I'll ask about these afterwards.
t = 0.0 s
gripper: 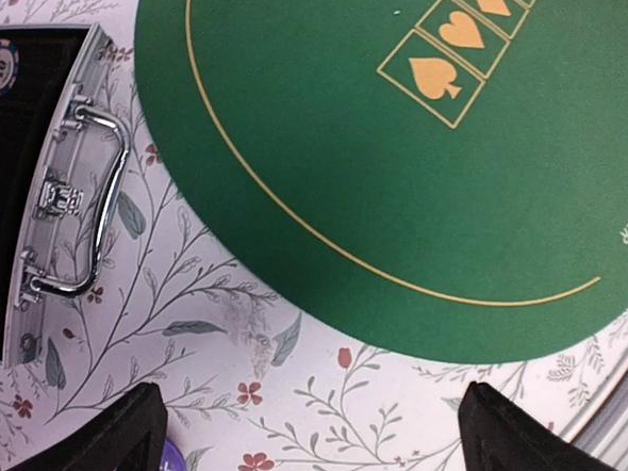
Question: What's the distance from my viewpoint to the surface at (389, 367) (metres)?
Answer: 0.183 meters

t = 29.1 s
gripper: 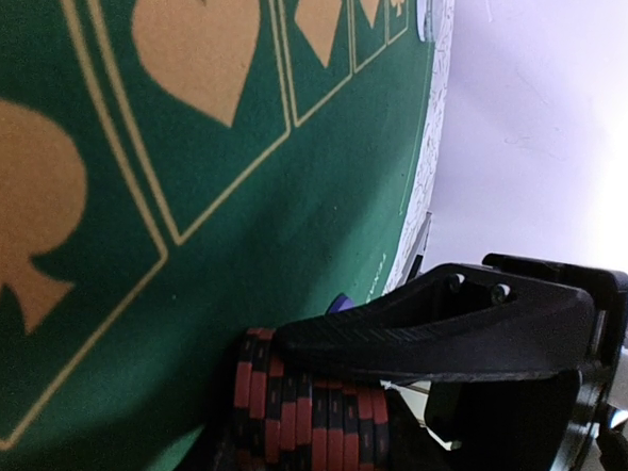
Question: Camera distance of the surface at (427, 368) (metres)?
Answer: 0.075 meters

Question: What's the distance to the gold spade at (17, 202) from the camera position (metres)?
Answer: 0.032 meters

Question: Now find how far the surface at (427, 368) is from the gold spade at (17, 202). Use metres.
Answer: 0.081 meters

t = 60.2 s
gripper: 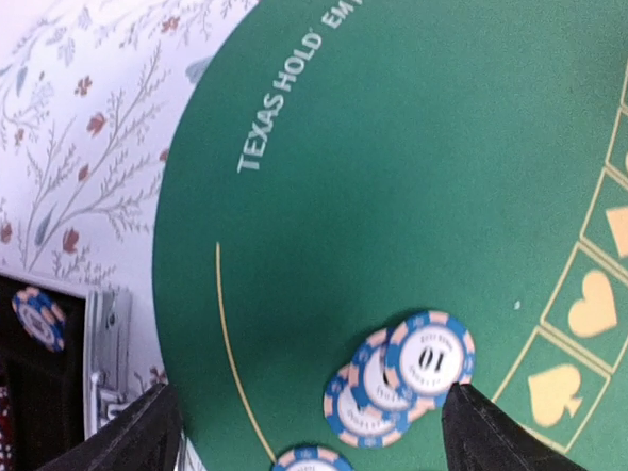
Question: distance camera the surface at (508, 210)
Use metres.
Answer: 0.149 meters

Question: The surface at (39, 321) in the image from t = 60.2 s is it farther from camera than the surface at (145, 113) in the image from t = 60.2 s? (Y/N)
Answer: N

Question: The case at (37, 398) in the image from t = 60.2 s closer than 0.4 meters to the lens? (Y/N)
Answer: Y

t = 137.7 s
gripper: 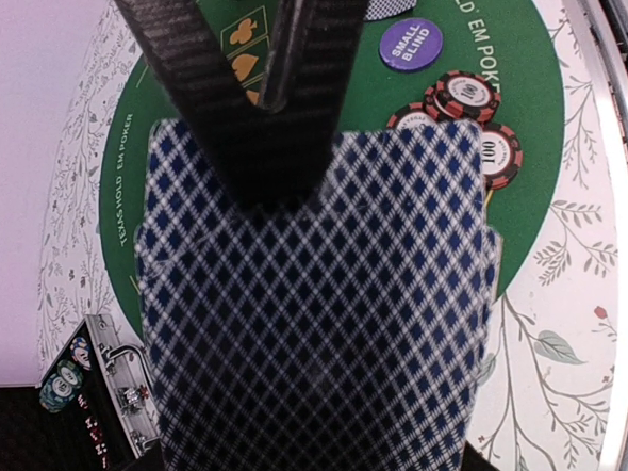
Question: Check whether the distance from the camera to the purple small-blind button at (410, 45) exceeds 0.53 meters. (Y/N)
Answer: N

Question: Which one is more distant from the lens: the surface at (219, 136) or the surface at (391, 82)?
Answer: the surface at (391, 82)

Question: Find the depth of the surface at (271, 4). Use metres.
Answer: 0.299 meters

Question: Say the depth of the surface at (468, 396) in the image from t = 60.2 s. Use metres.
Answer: 0.086 meters

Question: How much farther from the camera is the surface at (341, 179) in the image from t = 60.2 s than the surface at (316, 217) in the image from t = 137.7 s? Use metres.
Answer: 0.103 meters

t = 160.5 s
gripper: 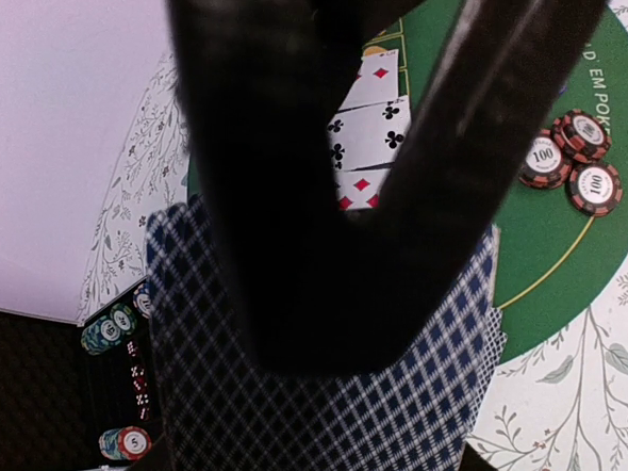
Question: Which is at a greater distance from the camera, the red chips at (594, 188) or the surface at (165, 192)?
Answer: the surface at (165, 192)

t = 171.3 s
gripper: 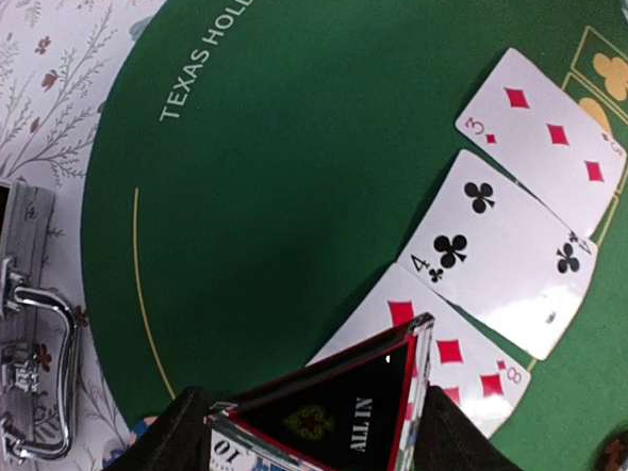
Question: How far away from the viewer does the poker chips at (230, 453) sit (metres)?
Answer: 0.137 meters

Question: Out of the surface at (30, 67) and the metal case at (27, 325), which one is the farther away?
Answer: the surface at (30, 67)

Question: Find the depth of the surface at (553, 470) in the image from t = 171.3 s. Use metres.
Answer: 0.129 meters

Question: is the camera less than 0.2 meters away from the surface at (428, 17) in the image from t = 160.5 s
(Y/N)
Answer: N

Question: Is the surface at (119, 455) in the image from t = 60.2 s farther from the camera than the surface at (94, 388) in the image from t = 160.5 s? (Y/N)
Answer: N

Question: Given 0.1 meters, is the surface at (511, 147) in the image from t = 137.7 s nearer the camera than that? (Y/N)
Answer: N

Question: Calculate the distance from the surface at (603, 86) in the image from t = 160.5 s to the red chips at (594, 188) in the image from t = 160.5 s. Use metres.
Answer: 0.091 meters

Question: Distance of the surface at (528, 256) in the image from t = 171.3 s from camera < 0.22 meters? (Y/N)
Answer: Y

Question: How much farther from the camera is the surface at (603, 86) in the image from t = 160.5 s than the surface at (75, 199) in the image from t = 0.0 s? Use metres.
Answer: 0.040 meters

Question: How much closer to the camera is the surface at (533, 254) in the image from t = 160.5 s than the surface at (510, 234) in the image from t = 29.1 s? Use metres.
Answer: 0.376 meters

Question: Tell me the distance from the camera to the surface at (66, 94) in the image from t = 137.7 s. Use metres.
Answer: 0.513 meters

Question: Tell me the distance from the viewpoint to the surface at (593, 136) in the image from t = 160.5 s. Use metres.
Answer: 0.190 meters

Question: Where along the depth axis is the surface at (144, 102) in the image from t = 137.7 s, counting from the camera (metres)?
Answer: 0.375 meters

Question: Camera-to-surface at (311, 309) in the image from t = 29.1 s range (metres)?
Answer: 0.137 meters

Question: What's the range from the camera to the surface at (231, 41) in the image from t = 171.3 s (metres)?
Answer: 0.165 meters

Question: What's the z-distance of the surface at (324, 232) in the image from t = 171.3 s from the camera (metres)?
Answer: 0.151 meters

